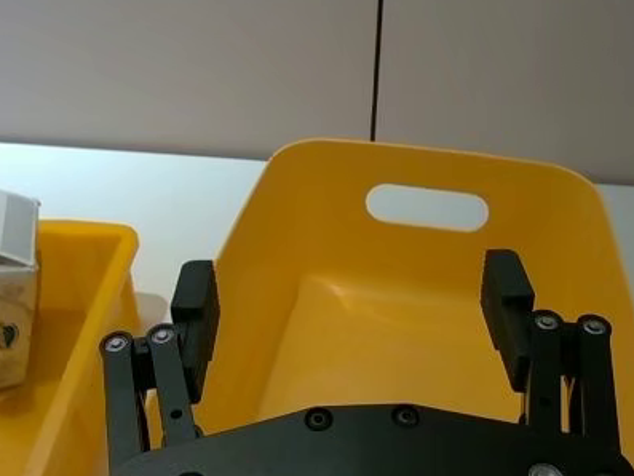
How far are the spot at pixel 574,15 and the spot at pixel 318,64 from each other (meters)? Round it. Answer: 0.21 meters
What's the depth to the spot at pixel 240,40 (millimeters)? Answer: 514 millimeters
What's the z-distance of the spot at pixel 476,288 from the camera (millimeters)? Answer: 451 millimeters
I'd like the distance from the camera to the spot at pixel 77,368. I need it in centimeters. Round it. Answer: 33 centimeters
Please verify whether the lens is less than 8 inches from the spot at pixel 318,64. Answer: no
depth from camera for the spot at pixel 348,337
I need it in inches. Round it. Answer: 17 inches
